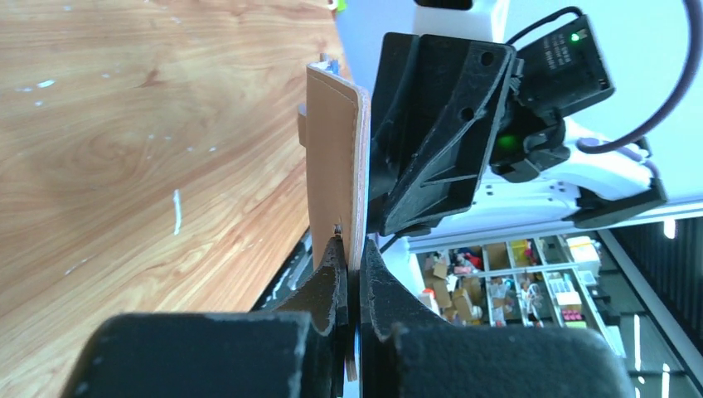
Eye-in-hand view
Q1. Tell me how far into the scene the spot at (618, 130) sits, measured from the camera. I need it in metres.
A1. approx. 0.701 metres

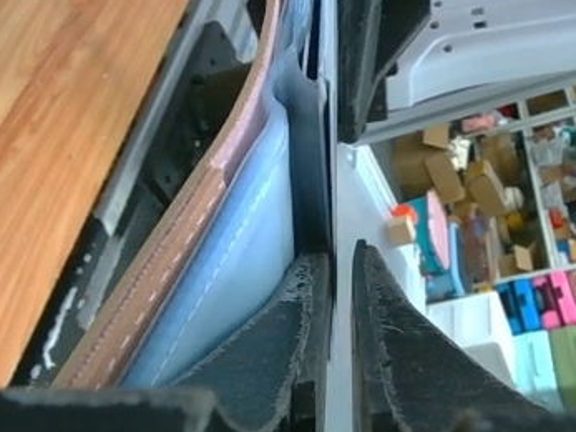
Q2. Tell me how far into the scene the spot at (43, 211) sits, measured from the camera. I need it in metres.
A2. approx. 0.370 metres

